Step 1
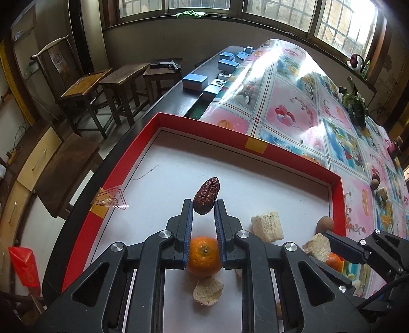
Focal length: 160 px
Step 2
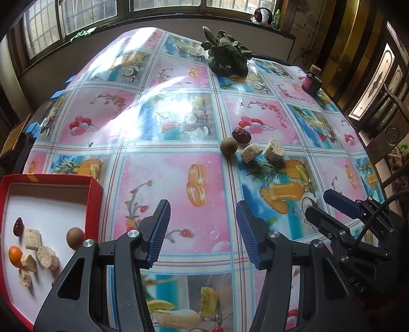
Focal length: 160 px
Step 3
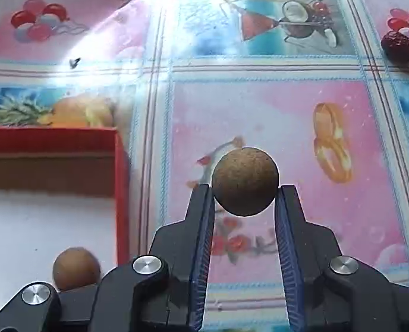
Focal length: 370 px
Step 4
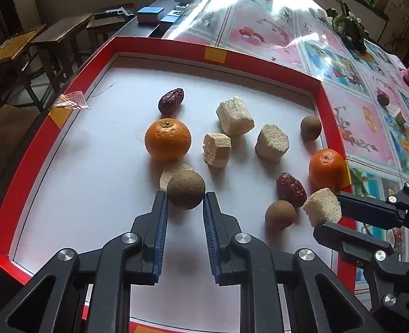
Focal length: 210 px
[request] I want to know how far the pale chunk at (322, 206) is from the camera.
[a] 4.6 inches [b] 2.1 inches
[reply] a
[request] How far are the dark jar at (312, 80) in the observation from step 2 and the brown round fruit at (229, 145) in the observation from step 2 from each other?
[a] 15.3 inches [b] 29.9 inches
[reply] a
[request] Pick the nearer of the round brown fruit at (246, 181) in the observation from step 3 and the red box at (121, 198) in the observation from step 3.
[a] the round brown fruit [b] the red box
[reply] a
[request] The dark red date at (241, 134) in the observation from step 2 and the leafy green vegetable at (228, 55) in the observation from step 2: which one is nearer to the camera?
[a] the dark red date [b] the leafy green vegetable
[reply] a
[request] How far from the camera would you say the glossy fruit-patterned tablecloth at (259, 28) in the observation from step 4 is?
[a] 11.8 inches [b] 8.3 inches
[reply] a
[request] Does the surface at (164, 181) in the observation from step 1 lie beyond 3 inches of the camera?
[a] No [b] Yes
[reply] b
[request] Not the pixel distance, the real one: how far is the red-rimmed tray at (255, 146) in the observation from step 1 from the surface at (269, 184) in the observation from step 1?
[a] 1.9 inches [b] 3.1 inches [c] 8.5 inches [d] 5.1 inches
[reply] a
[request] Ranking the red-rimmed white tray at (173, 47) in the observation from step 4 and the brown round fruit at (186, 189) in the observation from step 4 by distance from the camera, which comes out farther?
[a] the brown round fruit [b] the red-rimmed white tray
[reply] b
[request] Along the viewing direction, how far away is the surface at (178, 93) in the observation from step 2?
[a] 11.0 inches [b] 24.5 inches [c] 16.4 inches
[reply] a
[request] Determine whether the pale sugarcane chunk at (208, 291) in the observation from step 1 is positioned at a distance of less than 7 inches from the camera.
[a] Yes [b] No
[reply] a
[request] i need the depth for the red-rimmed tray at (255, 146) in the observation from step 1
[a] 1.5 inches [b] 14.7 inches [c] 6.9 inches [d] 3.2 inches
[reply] c
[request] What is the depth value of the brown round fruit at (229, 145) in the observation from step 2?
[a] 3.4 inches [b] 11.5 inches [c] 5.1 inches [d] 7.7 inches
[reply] d
